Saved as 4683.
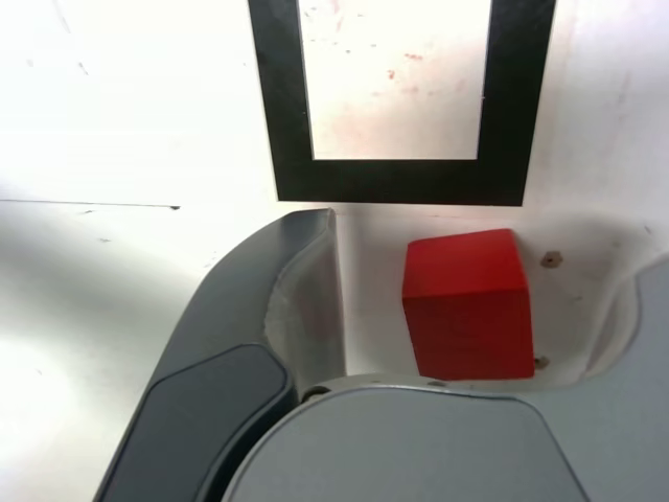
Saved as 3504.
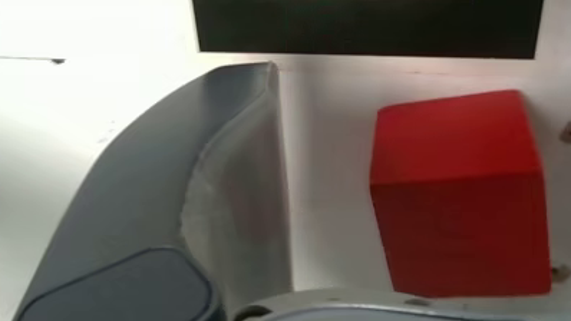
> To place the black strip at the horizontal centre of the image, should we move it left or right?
Left.
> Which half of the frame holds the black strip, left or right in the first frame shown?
Right.
